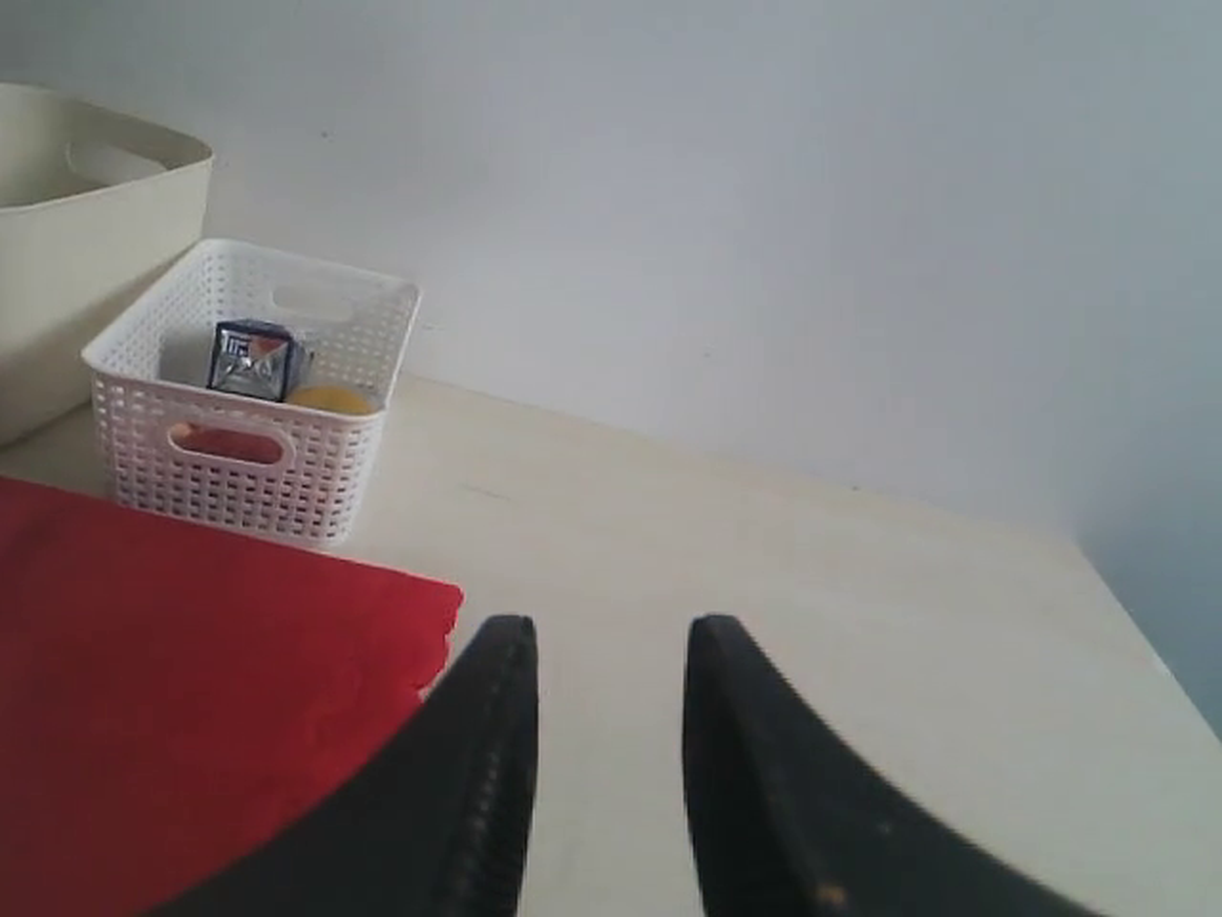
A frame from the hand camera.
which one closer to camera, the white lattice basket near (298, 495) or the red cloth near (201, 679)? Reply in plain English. The red cloth is the nearer one.
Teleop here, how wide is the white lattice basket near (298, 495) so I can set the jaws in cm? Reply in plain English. I'd estimate 14.6 cm.
